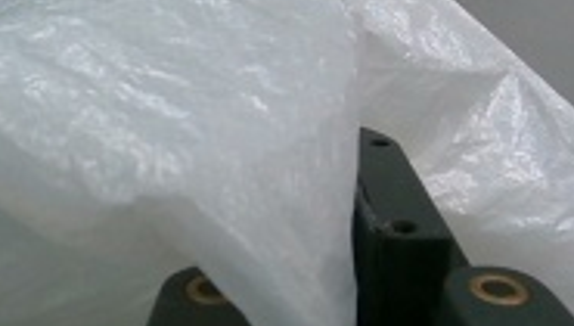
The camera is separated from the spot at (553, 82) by 1849mm.
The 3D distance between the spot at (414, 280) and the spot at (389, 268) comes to 3mm.
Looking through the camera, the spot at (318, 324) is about 69mm away.
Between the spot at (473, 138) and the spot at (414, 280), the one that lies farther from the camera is the spot at (473, 138).
